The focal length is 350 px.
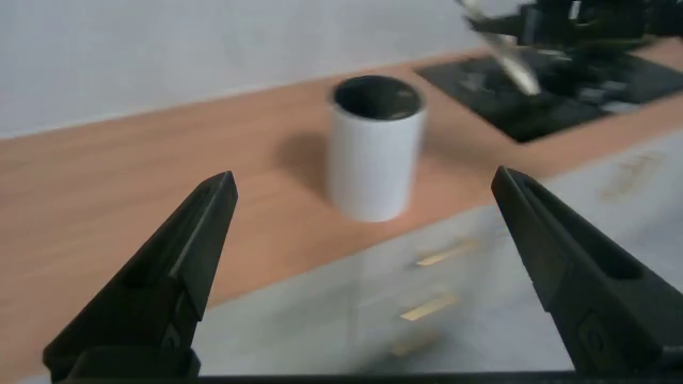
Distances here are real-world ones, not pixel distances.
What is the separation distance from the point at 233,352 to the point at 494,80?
3.077ft

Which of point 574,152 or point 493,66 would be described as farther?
point 493,66

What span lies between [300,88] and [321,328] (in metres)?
0.603

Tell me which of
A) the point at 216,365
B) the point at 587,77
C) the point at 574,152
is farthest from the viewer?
the point at 587,77

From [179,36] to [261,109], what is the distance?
23.5 cm

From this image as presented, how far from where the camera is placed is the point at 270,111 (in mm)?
831

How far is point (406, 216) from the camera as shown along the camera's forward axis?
59.0 centimetres

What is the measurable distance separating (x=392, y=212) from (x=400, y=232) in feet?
0.113

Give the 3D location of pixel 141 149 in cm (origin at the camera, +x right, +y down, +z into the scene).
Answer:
(-41.1, -10.1, 71.3)

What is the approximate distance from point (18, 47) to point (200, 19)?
13.45 inches

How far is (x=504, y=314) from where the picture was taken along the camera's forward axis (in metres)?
1.276

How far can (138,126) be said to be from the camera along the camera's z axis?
0.777m

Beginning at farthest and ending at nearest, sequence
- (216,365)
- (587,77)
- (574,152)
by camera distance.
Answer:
(587,77) > (574,152) > (216,365)

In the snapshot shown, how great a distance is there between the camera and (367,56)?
3.331ft

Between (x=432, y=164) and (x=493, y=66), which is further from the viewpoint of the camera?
(x=493, y=66)

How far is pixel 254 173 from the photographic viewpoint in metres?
0.661

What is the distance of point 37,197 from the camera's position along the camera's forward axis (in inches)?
23.91

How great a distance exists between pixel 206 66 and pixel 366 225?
0.580m

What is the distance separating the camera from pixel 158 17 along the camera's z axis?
2.370 feet

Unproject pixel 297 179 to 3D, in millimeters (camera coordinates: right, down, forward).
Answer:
(-79, -35, 650)

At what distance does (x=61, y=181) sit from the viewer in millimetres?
638

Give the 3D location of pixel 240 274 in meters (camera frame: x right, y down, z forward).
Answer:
(-0.141, 0.109, 0.495)

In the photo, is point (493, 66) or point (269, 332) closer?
point (269, 332)
